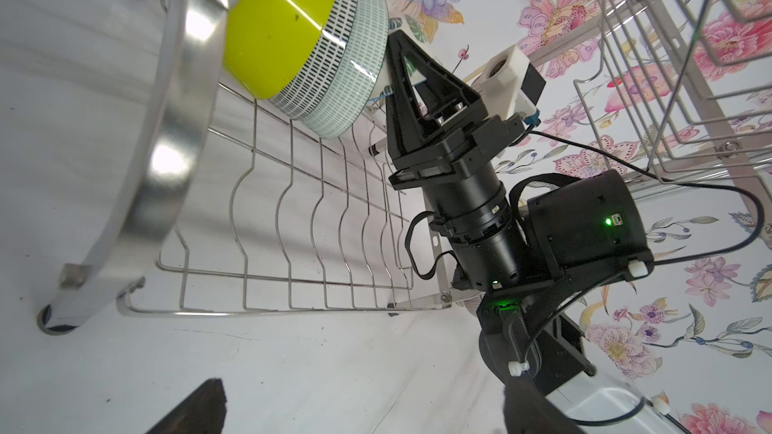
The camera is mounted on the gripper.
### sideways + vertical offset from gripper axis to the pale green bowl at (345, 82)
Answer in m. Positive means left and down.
(0.011, -0.084)

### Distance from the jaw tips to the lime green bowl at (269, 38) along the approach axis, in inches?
5.1

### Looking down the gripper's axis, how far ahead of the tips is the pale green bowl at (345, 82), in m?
0.161

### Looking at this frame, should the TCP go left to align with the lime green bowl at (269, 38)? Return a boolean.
true

